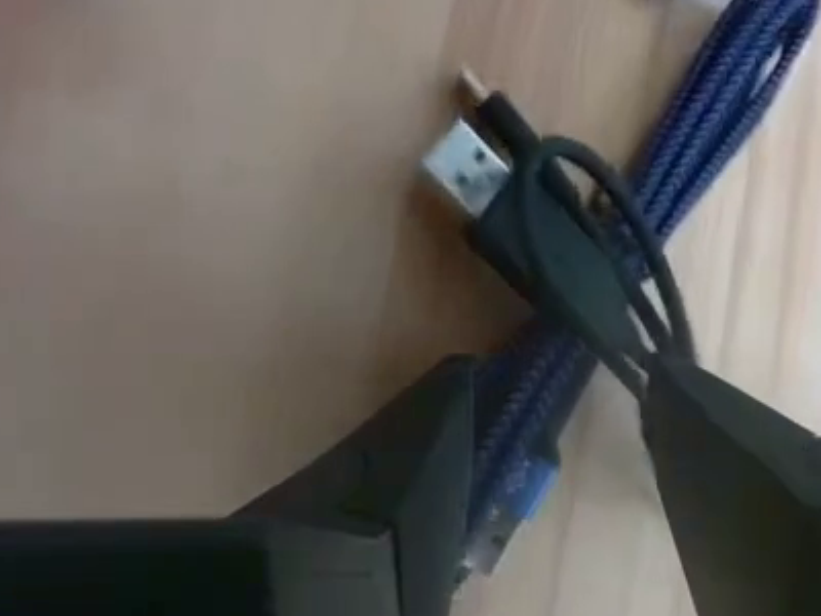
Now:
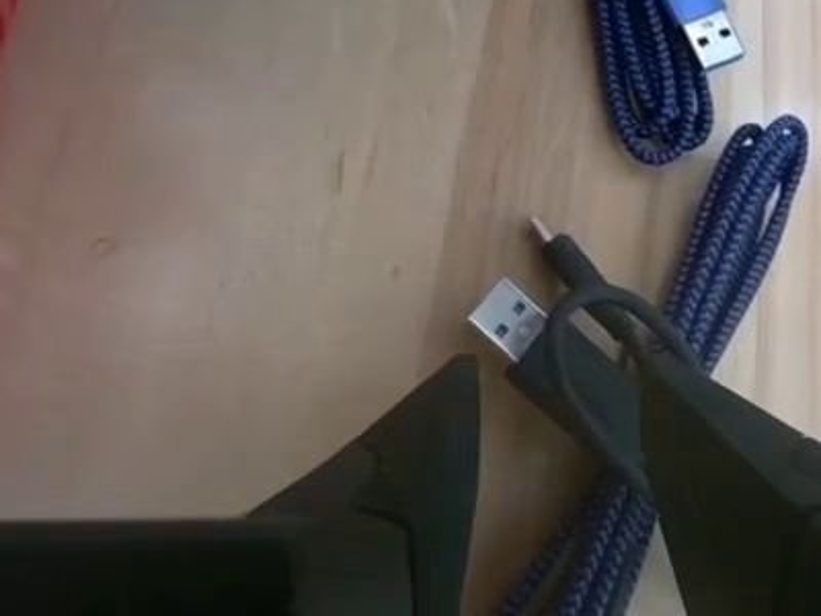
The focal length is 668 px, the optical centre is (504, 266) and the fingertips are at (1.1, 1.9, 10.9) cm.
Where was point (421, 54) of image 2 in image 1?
out of view
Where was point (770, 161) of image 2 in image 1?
[779, 15]
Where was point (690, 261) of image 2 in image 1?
[674, 114]
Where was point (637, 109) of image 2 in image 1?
out of view
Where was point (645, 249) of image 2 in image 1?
[643, 83]
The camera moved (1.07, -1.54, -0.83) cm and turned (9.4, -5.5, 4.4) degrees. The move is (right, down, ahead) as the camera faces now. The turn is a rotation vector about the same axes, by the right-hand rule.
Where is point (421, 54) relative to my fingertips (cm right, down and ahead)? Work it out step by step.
Match in image 1: out of view, so can't triangulate
Depth ≈ 14.4 cm
Right of the camera = (x − centre x) × depth ÷ focal length = (421 − 504) × 14.4 ÷ 668 = -1.8 cm
Down from the camera = (y − centre y) × depth ÷ focal length = (54 − 266) × 14.4 ÷ 668 = -4.6 cm
From the fingertips = (right, down, depth) − fingertips = (-1.8, -4.6, 14.4) − (1.1, 1.9, 10.9) = (-2.9, -6.5, 3.5) cm
Would the fingertips close on that exact spot? no
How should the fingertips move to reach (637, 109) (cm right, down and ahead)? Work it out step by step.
Match in image 1: out of view, so can't triangulate
Depth ≈ 16.0 cm
Right of the camera = (x − centre x) × depth ÷ focal length = (637 − 504) × 16.0 ÷ 668 = 3.2 cm
Down from the camera = (y − centre y) × depth ÷ focal length = (109 − 266) × 16.0 ÷ 668 = -3.8 cm
From the fingertips = (right, down, depth) − fingertips = (3.2, -3.8, 16.0) − (1.1, 1.9, 10.9) = (2.1, -5.7, 5.1) cm
Would the fingertips close on that exact spot? no
